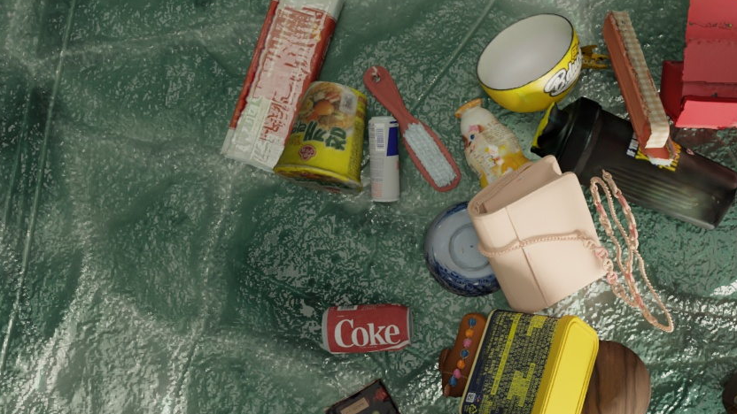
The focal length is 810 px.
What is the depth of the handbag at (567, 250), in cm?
81.7
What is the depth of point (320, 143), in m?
0.857
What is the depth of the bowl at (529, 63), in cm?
90.1
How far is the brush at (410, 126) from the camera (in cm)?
93.4
